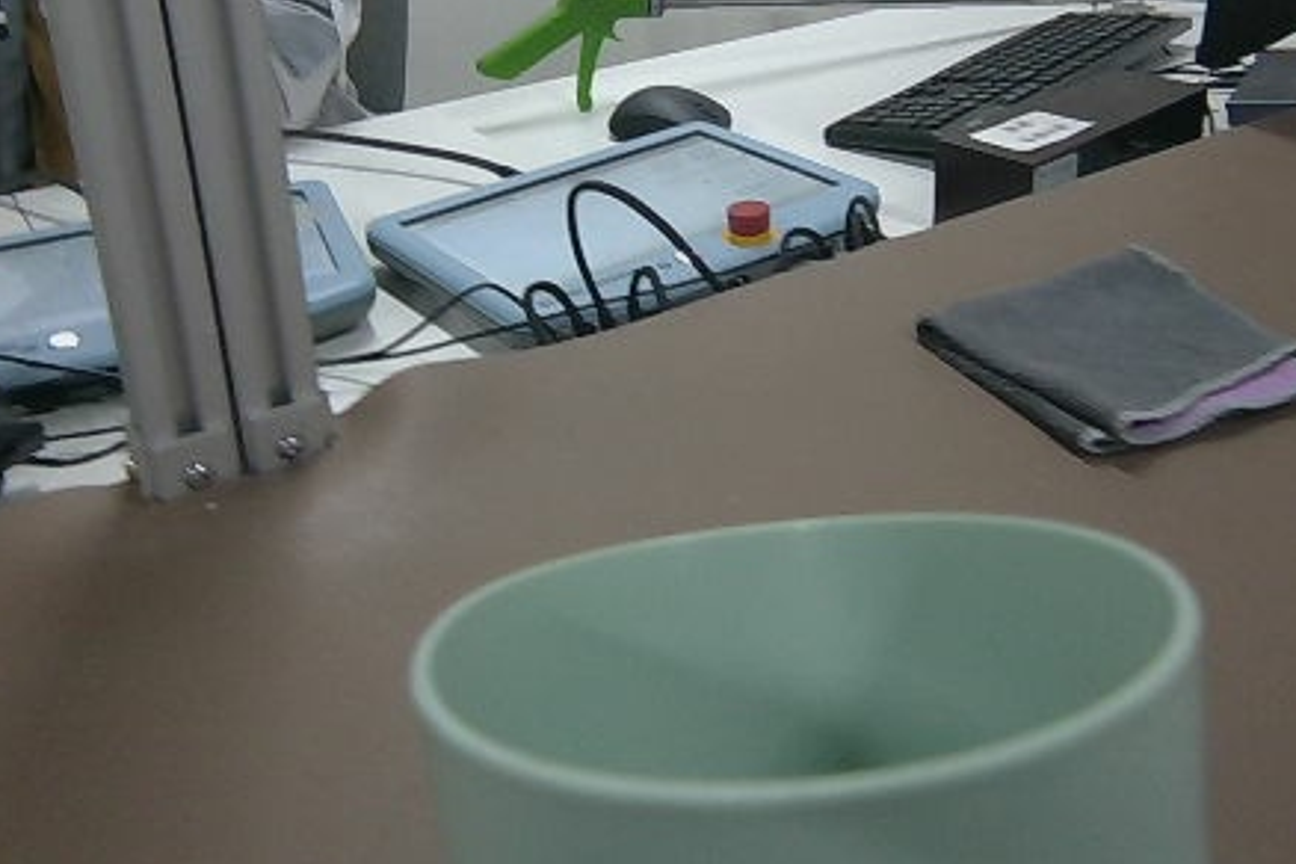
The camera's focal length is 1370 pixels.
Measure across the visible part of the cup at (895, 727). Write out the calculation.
True size ≈ 8.7 cm
Endpoints: (424, 727), (1199, 727)
Apparent size = 1199 - 424 = 775 px
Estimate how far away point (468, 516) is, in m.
0.473
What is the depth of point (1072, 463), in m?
0.495
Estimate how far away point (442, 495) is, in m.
0.485
